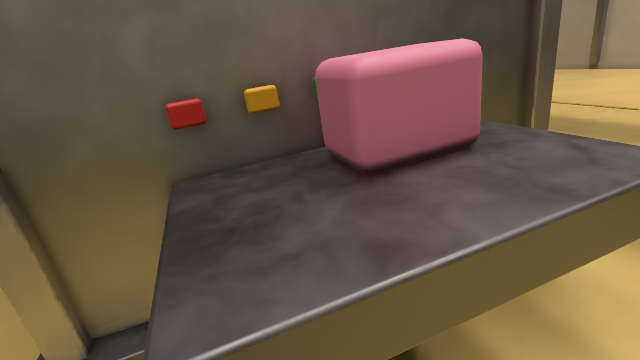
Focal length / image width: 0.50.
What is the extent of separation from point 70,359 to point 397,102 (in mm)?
504

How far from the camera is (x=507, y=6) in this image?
20.40 inches

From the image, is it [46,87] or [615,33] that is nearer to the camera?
[46,87]

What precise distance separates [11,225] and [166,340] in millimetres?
306

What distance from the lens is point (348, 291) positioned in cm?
18.9

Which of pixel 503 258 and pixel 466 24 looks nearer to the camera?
pixel 503 258

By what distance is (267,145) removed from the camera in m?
0.447

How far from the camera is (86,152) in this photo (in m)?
0.374

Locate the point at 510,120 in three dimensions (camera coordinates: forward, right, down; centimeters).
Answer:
(59.3, 34.5, -10.8)

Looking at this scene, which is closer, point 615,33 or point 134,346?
point 134,346

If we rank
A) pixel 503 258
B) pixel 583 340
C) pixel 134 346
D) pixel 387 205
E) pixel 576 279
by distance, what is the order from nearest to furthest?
pixel 503 258 < pixel 387 205 < pixel 134 346 < pixel 583 340 < pixel 576 279

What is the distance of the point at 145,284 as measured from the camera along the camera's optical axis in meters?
0.443

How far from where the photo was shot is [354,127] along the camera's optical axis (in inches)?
12.67

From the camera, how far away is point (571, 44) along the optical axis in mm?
2621

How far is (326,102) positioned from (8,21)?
32.2 cm

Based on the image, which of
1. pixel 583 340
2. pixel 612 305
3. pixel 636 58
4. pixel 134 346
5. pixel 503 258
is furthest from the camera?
pixel 636 58

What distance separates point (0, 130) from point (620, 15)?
3303mm

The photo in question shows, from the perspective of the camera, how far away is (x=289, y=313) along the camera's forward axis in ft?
0.588

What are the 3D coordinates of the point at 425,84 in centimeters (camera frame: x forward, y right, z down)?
(32.1, 10.3, -9.4)

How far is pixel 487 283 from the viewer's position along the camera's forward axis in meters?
0.221

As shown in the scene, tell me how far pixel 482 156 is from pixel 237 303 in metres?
0.291

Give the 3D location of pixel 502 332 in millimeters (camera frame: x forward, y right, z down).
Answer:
(504, 281, 235)

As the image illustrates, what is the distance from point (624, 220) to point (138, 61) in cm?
48.6
